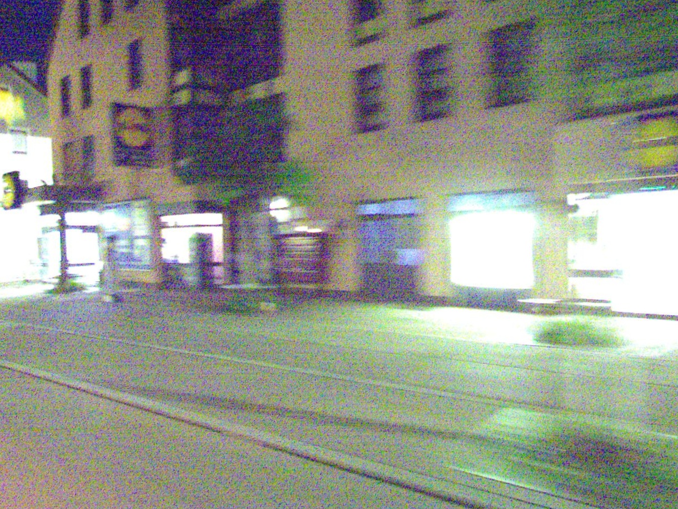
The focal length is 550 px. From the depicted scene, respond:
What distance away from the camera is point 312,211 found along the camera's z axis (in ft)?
51.2

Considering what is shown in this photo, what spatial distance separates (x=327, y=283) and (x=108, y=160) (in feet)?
35.7

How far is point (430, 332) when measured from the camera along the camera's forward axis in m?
8.82

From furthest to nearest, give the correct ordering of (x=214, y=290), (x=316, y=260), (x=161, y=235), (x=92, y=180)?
(x=92, y=180) > (x=161, y=235) > (x=214, y=290) > (x=316, y=260)

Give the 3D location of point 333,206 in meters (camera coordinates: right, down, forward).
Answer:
(-0.17, -1.28, 15.13)

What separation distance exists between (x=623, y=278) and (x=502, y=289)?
7.66 ft

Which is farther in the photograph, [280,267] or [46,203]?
[46,203]

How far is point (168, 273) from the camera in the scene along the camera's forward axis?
63.2ft

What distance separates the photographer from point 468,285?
12.7 metres

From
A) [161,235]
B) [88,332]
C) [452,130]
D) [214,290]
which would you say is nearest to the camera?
[88,332]

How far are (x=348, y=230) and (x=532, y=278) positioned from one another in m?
4.97

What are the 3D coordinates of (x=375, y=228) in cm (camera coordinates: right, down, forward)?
(94, -65, 1432)

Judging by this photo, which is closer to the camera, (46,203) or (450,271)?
(450,271)

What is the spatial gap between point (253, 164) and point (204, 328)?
4.09m

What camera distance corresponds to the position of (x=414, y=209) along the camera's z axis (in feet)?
44.5

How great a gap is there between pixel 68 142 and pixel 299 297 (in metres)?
14.8

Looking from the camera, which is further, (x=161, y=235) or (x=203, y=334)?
(x=161, y=235)

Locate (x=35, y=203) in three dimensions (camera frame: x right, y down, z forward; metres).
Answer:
(-12.01, -1.94, 21.20)

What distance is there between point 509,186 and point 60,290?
15.3m

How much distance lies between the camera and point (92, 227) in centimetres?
2146

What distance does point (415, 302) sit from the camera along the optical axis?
13030 millimetres

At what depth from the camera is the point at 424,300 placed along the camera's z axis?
13393mm

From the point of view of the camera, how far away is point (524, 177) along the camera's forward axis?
38.4ft
